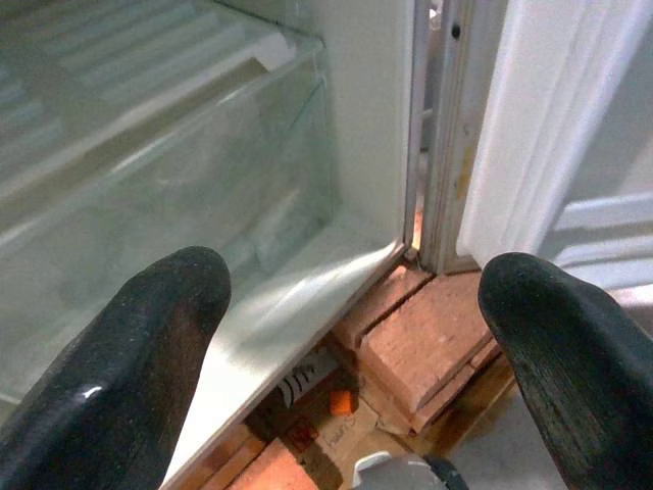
Taking depth into account, what's the distance between the bricks located at (423, 341) and the point at (204, 343), in metres? Just the number. -> 0.437
Please estimate how far the point at (309, 239) lies from the point at (357, 103). (Unit: metres) Just the number. -> 0.192
I'd like to know the distance between the point at (565, 134) and the point at (622, 72). (Unit: metres) Just the number. -> 0.050
If I'm looking through this camera, how far away is the bricks located at (423, 341), in metres? Just the number. -> 0.496
Length of the straight line joining the point at (544, 407) and the point at (543, 267), in metres? Just the number. -> 0.027
Tell me how far into the scene the point at (204, 343) sits, measured from the camera. (Unit: metres) Just the number. -> 0.092
what depth is the point at (543, 267) at
(Unit: metres) Just the number. -> 0.084
